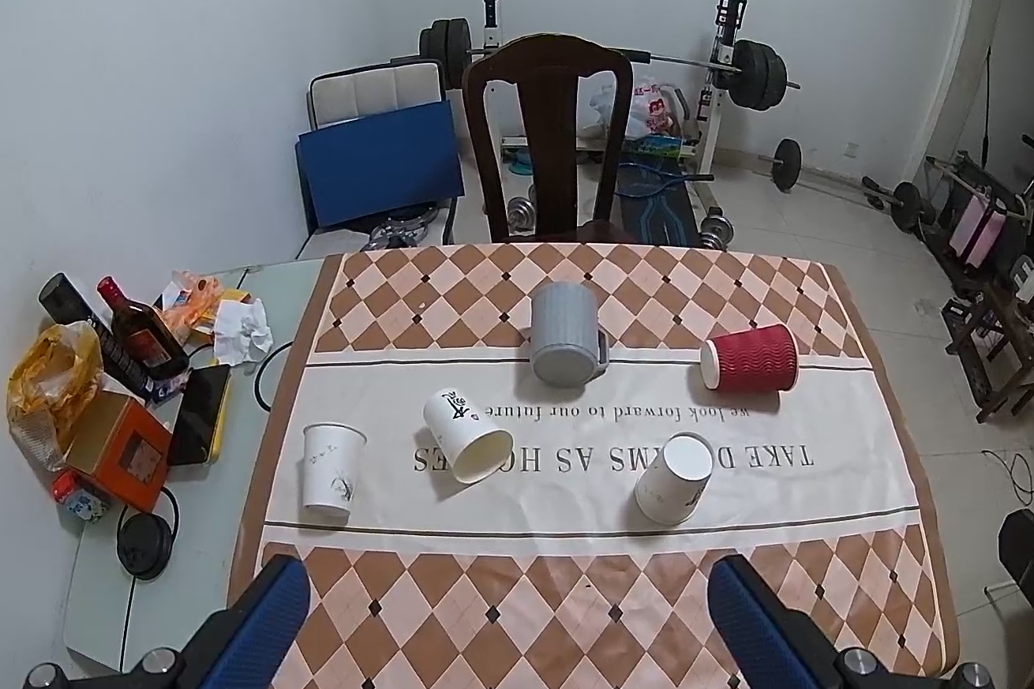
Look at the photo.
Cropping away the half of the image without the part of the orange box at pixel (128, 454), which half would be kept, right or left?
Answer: left
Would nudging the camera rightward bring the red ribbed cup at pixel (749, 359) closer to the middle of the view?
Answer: yes
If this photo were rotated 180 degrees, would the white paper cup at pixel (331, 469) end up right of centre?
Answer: yes
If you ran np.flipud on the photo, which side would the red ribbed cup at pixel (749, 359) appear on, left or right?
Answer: right
